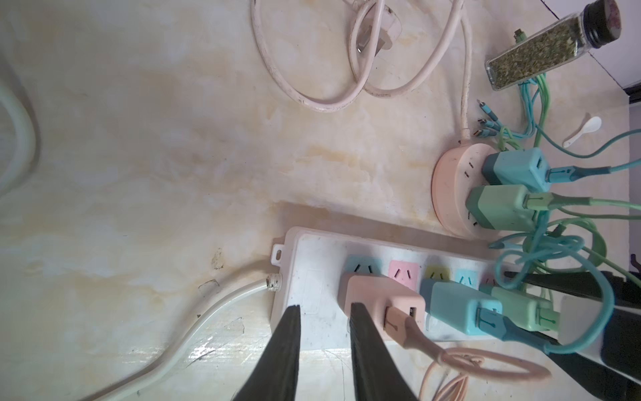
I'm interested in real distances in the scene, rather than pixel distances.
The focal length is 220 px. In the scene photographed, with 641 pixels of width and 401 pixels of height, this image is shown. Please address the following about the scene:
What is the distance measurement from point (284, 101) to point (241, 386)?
0.692 feet

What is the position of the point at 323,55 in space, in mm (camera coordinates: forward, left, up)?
(208, 1, 117)

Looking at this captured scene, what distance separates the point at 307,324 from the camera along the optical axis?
0.159 metres

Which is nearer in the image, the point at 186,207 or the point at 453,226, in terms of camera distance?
the point at 186,207

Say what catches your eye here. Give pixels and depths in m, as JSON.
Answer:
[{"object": "teal connector", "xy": [489, 317], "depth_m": 0.158}]

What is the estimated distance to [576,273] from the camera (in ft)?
0.638

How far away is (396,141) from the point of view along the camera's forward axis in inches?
9.42

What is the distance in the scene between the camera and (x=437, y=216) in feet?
0.844

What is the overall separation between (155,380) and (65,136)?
154 mm

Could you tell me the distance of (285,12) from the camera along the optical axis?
0.195 meters

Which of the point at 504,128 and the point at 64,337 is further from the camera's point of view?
the point at 504,128

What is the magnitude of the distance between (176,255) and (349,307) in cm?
12.3

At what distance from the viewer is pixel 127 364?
14.2 cm

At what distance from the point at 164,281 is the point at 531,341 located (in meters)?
0.237

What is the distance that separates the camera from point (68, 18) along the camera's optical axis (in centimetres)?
13.7

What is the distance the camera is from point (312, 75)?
0.202 meters

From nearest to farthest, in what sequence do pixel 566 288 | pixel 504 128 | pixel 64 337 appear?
pixel 64 337
pixel 566 288
pixel 504 128

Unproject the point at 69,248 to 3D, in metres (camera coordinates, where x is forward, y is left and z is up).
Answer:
(0.133, 0.152, -0.032)
